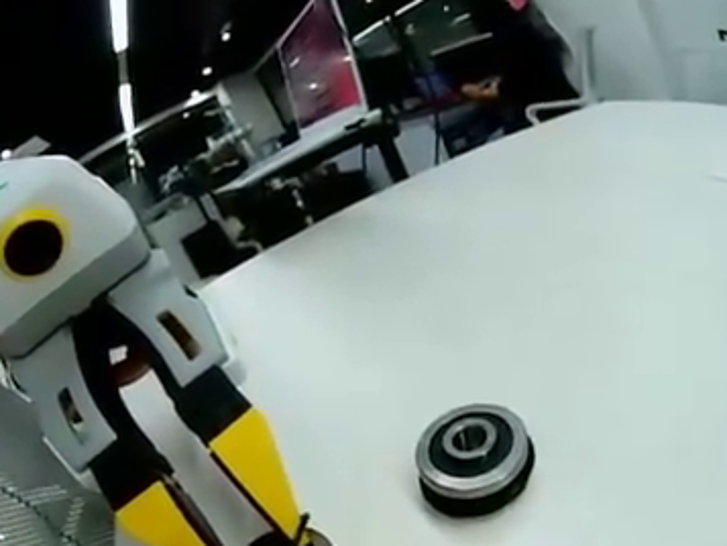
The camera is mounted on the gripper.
Determine whether the point at column 416, row 371 or the point at column 508, row 202 is closer to the camera.
Answer: The point at column 416, row 371.
Of the point at column 581, row 481 and the point at column 473, row 223, which sits deeper in the scene?
Answer: The point at column 473, row 223.
Who is nearer to the camera, the point at column 163, row 345 or the point at column 310, row 341?
Answer: The point at column 163, row 345.
Tell me the distance from the camera to the point at column 345, row 176. [centimetres]
Answer: Approx. 239.0 cm.
What is the true 3D distance from the point at column 310, row 341 to the point at column 416, row 371, in centimetres?
Answer: Approx. 9.6 cm.
